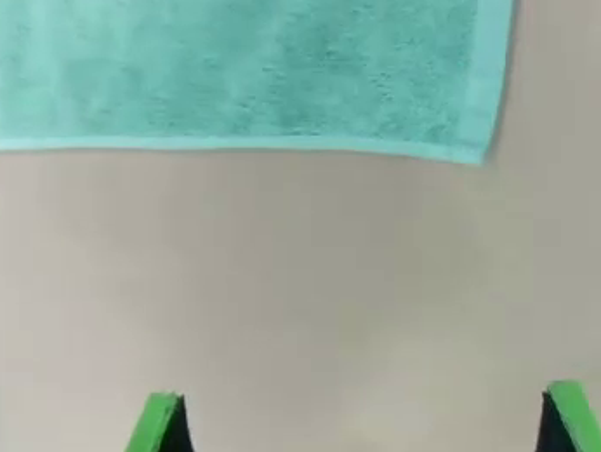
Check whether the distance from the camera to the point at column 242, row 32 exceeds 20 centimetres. yes
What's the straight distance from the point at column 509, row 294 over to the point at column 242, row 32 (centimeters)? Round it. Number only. 19
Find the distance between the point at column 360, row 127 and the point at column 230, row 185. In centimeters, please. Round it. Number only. 8
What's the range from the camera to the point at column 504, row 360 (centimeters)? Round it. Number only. 32
